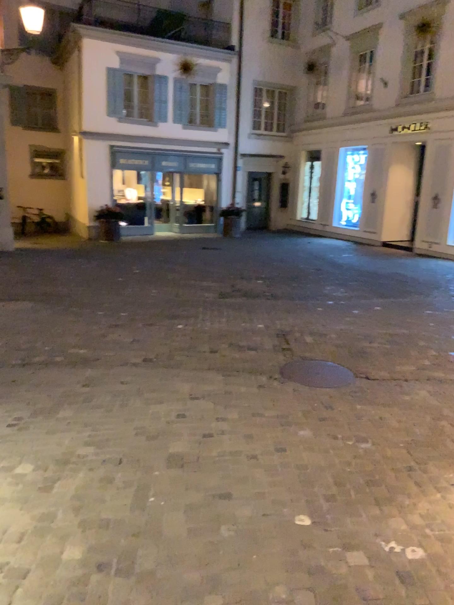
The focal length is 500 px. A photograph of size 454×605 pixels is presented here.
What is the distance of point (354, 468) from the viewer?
3.20 meters

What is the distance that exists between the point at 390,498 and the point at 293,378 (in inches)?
77.7

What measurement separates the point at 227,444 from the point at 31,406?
1.63 m

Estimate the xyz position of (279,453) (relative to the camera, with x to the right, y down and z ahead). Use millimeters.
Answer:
(355, 1060, 3371)

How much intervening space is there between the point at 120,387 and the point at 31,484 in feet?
5.07

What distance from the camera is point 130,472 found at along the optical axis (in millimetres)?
3070

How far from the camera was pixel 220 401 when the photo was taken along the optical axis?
4.21 m

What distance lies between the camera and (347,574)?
7.51ft

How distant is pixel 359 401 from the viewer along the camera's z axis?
4281 mm

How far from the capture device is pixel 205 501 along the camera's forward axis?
9.22 ft

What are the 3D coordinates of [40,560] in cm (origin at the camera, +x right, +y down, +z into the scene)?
(-86, 122, 231)

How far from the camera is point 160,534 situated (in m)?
2.52

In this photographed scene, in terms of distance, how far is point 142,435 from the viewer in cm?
357

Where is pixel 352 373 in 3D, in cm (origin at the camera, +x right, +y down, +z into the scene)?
(124, 76, 495)

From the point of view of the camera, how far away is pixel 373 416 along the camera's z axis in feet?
13.2

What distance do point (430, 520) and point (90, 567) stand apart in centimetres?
177
